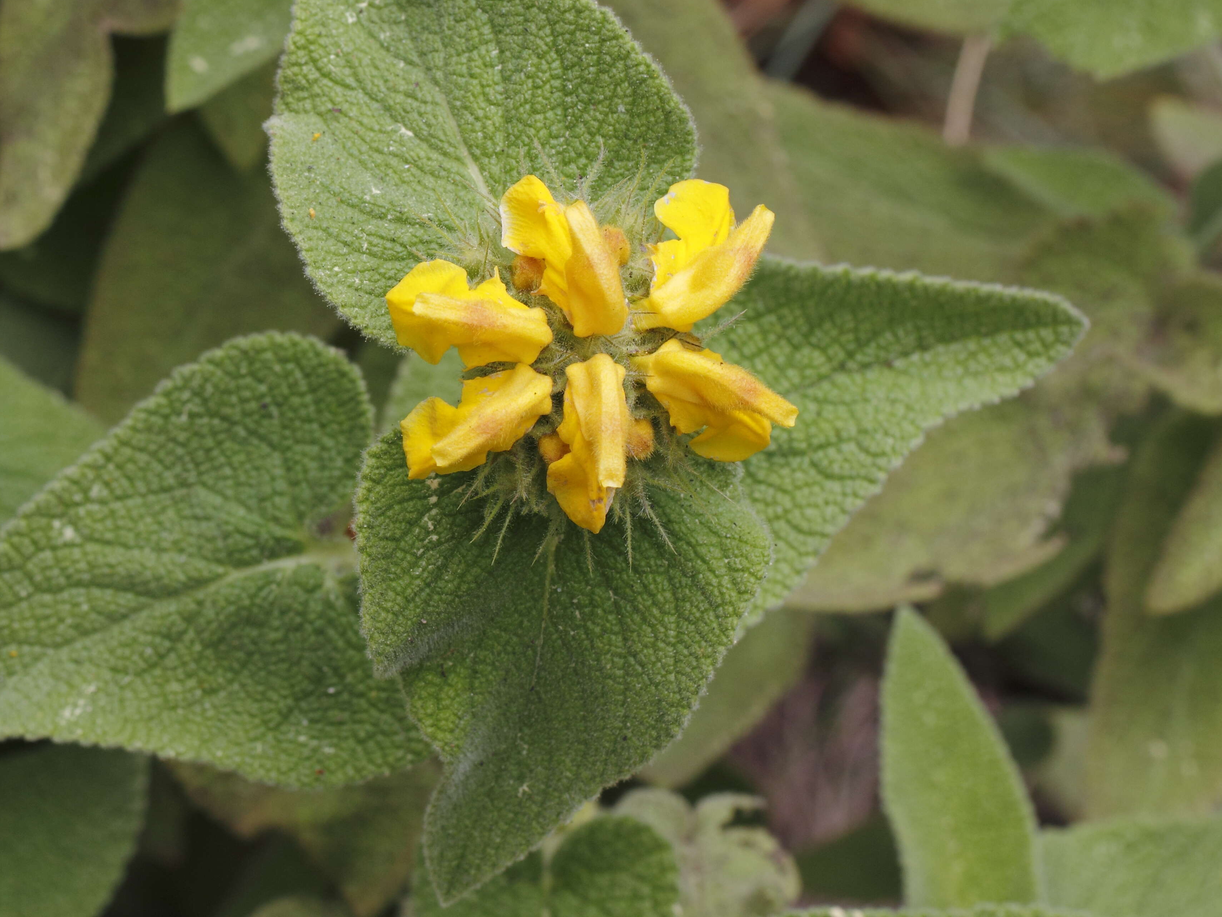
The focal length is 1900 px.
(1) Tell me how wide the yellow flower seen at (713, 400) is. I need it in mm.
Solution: I'd put it at 12 millimeters.
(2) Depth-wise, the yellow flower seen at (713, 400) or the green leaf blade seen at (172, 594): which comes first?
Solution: The yellow flower, by the look of it.
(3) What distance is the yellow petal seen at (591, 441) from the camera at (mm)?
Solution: 240 millimeters.
